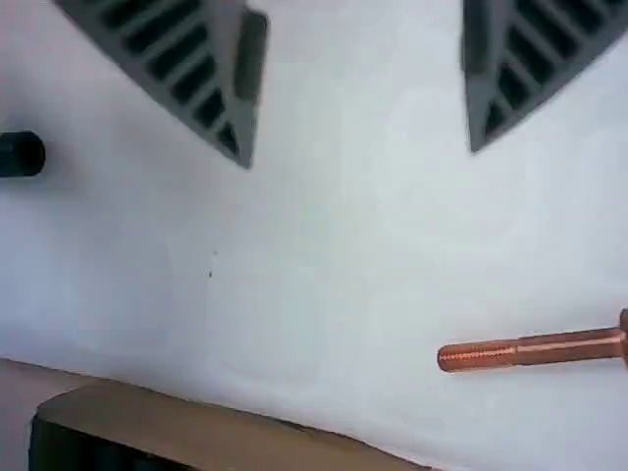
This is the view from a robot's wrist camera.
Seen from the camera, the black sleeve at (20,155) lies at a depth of 24.3 cm.
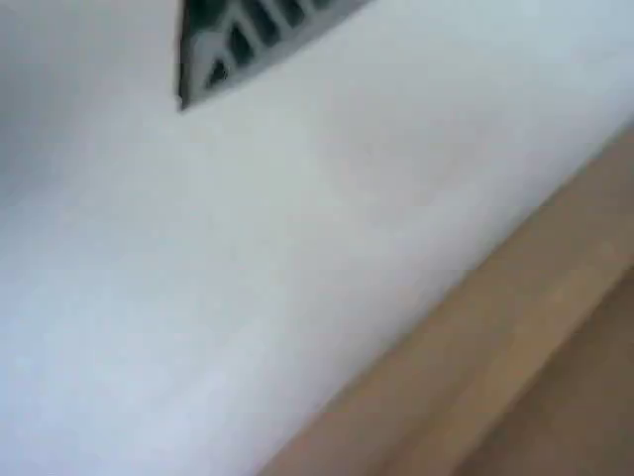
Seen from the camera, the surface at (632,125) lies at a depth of 12.4 cm.
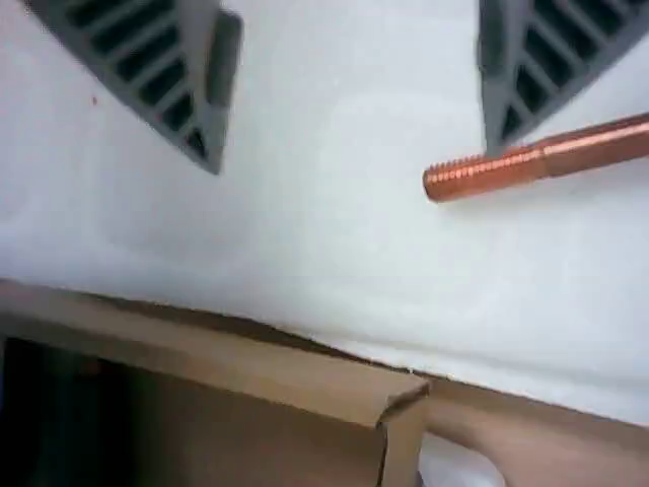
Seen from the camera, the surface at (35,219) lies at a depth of 19.2 cm.
